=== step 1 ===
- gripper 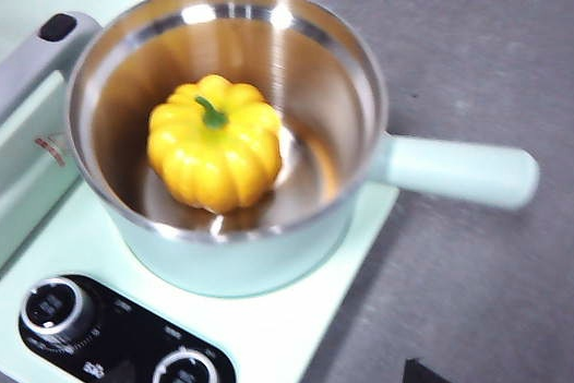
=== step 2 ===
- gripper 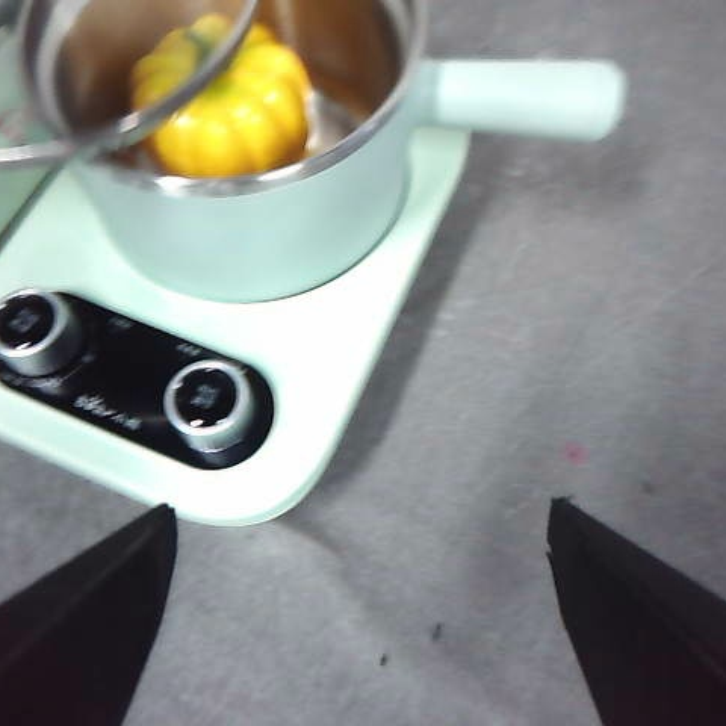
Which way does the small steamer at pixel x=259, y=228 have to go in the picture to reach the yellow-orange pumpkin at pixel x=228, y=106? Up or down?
Up
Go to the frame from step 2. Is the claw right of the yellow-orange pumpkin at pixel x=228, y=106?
Yes
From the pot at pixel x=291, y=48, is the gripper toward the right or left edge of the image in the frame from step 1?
Left
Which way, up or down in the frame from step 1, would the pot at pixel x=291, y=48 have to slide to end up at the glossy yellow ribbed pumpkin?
Down
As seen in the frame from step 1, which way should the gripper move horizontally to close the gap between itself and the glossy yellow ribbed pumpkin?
Left
